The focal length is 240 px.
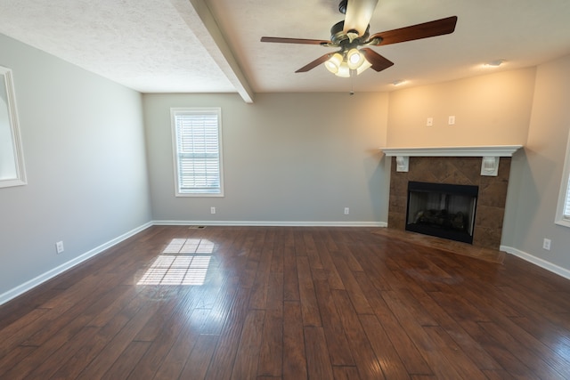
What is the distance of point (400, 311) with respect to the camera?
208 centimetres

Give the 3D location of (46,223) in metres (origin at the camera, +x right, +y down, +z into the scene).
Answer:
(-2.64, 0.38, 2.61)

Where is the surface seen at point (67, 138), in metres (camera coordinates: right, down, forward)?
(-2.64, -0.63, 2.86)

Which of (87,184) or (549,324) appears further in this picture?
(87,184)

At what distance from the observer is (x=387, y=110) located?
435 centimetres

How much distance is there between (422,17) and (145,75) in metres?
3.41

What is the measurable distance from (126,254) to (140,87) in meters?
2.71

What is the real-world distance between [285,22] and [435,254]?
3.43 meters

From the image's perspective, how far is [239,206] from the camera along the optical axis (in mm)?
4605

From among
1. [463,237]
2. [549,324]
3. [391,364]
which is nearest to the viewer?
[391,364]

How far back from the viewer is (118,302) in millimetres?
2215

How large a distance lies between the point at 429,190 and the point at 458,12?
9.04 ft

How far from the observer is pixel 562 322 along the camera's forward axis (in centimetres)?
196

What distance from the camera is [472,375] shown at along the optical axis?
58.3 inches

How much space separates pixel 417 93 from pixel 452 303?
10.9 ft

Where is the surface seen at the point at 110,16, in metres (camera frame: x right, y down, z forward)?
(-1.44, -1.44, 1.94)

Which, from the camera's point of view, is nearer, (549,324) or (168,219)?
(549,324)

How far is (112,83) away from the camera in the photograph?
358 cm

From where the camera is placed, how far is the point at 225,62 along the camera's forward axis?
98.3 inches

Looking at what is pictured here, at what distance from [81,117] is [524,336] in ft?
16.6

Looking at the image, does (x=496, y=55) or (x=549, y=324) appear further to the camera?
(x=496, y=55)

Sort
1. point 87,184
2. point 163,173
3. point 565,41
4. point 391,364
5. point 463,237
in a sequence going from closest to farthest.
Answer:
point 391,364, point 565,41, point 87,184, point 463,237, point 163,173

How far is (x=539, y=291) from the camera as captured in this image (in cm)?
239
